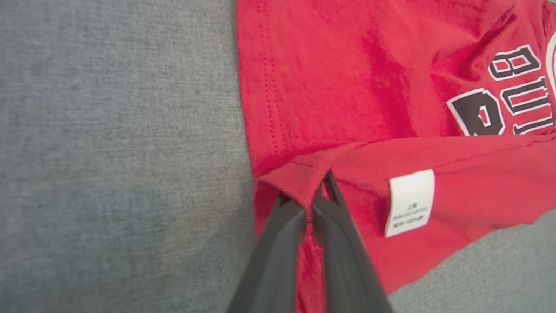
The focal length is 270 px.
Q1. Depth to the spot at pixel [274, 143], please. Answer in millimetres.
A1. 122 millimetres.

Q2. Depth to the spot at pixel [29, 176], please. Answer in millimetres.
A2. 92 millimetres.

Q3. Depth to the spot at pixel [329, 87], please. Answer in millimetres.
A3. 136 millimetres.

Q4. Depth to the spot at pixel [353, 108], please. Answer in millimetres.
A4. 140 millimetres.

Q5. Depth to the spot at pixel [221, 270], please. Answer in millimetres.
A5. 110 millimetres.

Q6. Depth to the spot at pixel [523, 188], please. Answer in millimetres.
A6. 184 millimetres.

